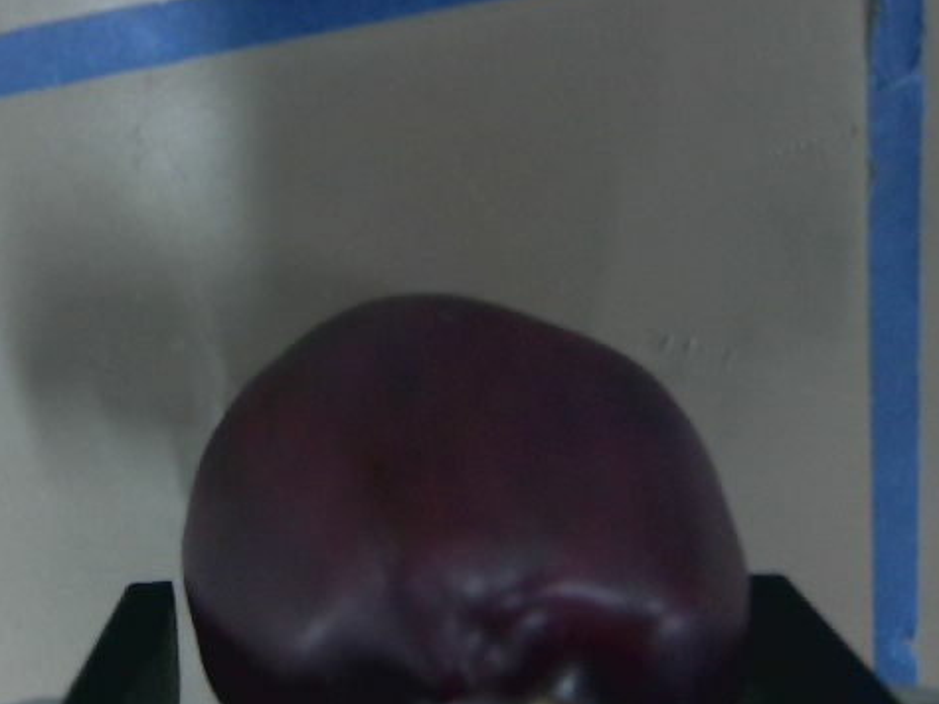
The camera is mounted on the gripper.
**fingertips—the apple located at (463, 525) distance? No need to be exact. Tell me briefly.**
48 mm, roughly.

